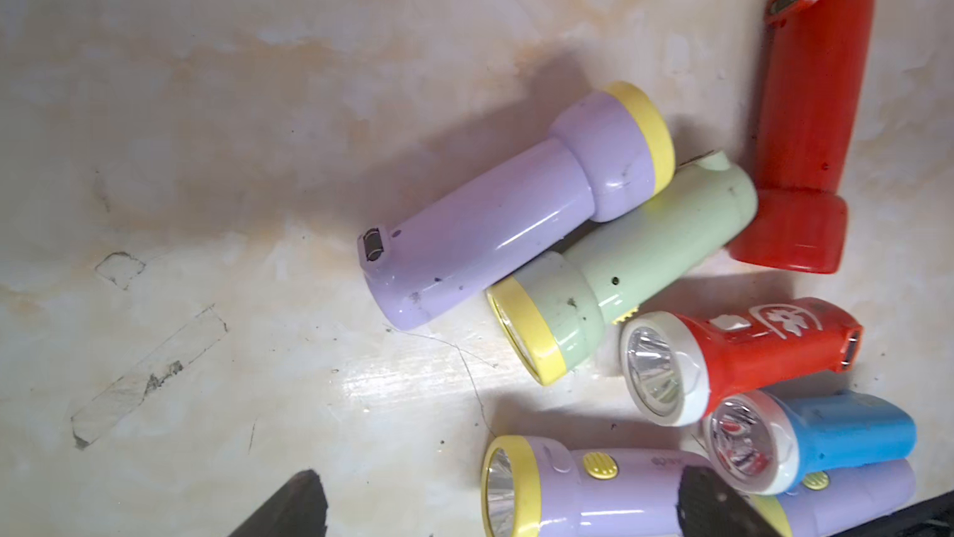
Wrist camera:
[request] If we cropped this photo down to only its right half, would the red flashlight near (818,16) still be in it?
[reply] Yes
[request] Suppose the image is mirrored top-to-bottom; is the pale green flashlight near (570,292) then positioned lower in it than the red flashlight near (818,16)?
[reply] No
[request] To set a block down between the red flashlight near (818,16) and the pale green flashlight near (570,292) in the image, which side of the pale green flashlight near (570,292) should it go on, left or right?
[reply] Right
